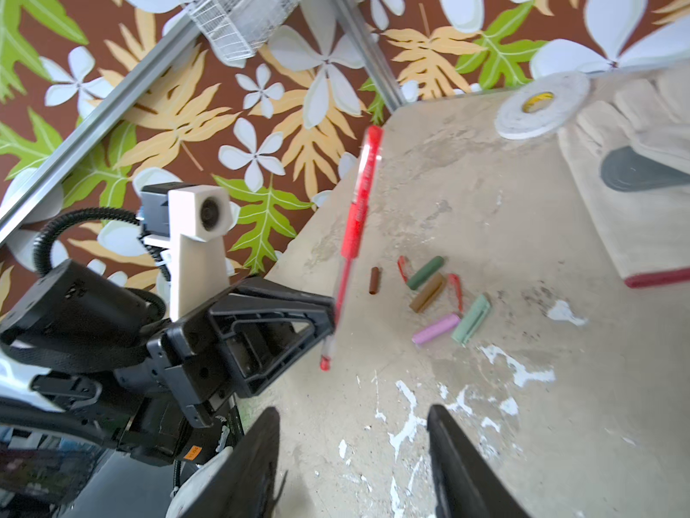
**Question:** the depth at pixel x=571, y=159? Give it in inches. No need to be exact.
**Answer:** 13

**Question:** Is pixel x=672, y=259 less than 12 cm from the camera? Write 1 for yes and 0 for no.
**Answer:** 0

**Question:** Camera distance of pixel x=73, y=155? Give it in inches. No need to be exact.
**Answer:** 19

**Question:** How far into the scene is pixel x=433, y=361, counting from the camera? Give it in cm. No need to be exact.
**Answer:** 33

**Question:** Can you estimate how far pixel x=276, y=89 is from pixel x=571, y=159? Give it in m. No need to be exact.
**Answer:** 0.57

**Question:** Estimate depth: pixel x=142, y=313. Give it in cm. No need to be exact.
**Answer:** 23

